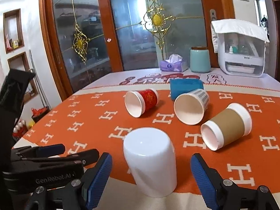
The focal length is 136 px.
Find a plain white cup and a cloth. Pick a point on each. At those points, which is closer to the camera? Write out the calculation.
Plain white cup: pixel (151, 163), depth ≈ 13.8 cm
Cloth: pixel (101, 115), depth ≈ 41.6 cm
Comparison: 13.8 < 41.6
Answer: plain white cup
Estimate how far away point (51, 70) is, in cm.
109.5
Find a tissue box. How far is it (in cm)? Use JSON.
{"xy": [173, 65], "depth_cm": 70.6}
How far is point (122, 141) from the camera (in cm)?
30.1
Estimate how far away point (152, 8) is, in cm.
64.9
